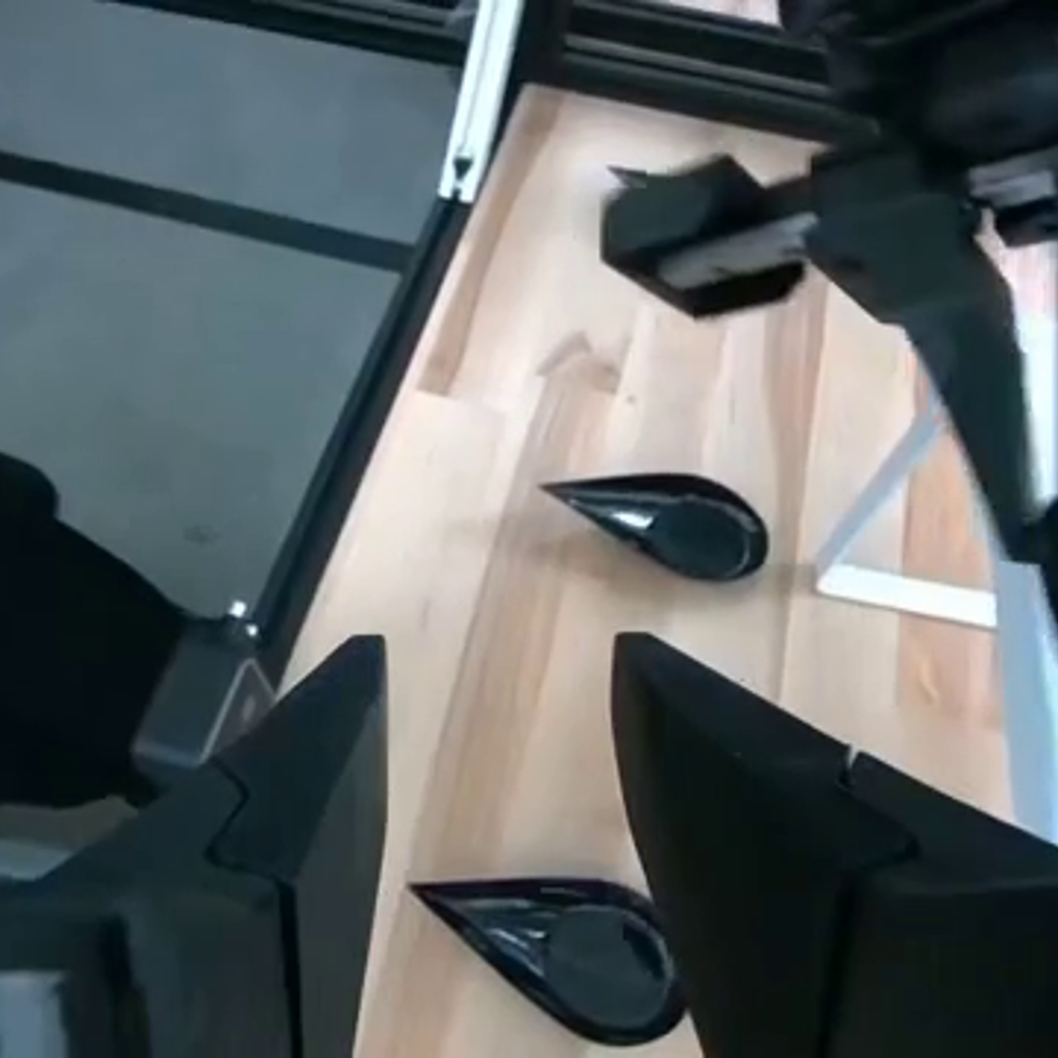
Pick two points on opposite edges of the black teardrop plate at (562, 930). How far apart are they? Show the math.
Physical span ≈ 4.4 cm
Opposite edges: (518, 986), (606, 883)
Span in the image = √((606 - 518)² + (986 - 883)²) = 135 px
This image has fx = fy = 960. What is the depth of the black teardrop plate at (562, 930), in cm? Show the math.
Depth = focal length · physical span / span in the image = 960 · 4.4 / 135 = 31.3 cm
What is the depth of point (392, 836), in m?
0.337
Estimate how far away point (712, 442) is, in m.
0.428
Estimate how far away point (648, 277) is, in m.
0.242
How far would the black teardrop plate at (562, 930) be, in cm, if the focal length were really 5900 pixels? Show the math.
Depth = focal length · physical span / span in the image = 5900 · 4.4 / 135 = 192.3 cm
